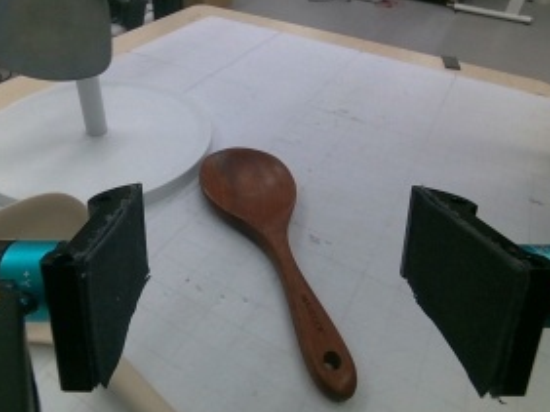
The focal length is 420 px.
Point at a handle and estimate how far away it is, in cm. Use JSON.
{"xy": [326, 356], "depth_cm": 22.4}
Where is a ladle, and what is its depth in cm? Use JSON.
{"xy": [246, 180], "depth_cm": 33.8}
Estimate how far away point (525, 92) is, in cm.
52.2
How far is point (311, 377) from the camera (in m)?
0.225
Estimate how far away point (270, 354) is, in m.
0.234
